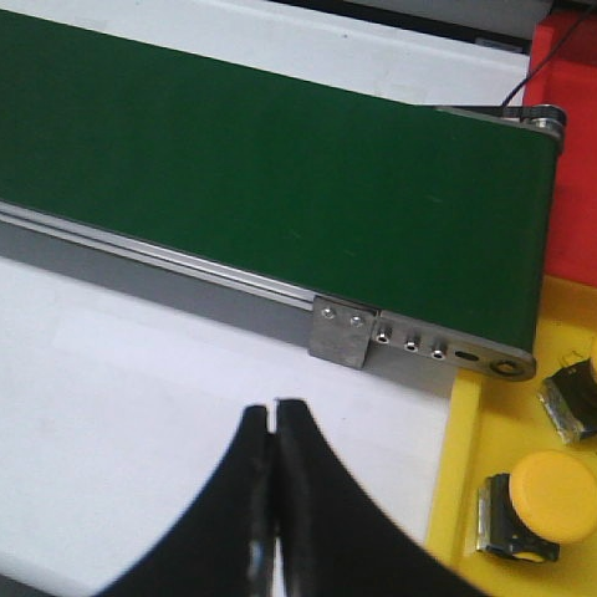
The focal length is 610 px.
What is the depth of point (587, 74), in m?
0.493
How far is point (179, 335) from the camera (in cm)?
38.2
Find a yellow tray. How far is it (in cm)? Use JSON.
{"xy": [499, 422], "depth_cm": 35.2}
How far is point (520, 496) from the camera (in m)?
0.257
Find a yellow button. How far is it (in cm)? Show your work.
Pixel: (556, 494)
Opposite edges: (527, 526), (586, 467)
Apparent span = sqrt((586 - 527)**2 + (526 - 467)**2) = 83 px
Physical span ~ 3.6 cm
Distance from the camera = focal length * physical span / apparent span = 610 * 3.6 / 83 = 26.5 cm
